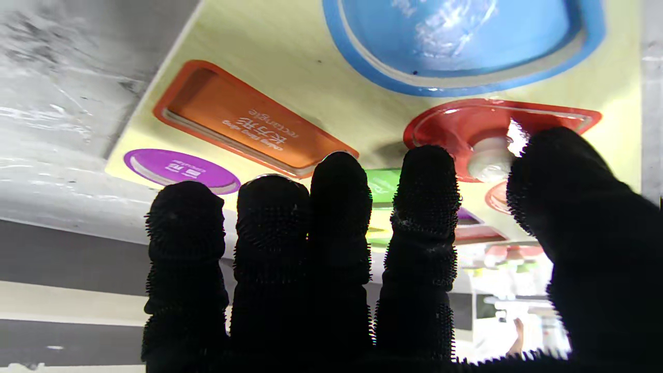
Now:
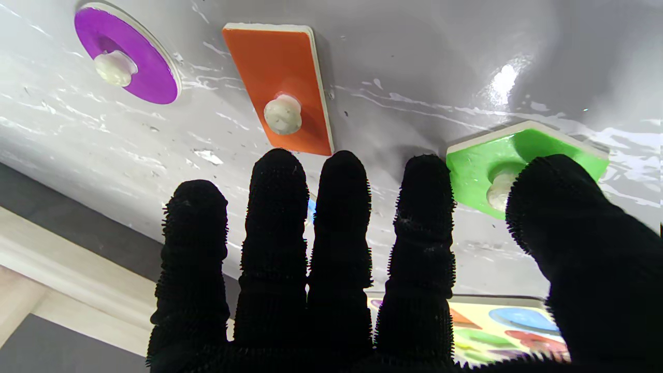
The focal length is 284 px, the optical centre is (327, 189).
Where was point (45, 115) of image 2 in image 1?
out of view
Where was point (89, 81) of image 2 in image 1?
out of view
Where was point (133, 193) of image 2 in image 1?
out of view
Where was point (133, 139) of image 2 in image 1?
out of view
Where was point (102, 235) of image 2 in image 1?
out of view
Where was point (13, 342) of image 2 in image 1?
out of view
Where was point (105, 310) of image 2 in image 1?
out of view
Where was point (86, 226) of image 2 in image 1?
out of view
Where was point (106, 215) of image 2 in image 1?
out of view
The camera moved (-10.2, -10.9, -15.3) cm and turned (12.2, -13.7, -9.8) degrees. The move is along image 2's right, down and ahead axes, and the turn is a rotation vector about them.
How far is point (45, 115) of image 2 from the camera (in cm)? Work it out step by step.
Same point in image 1: out of view, so can't triangulate
Depth by eye ≈ 19.7 cm
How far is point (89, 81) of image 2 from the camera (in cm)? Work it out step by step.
Same point in image 1: out of view, so can't triangulate
Depth by eye ≈ 14.2 cm
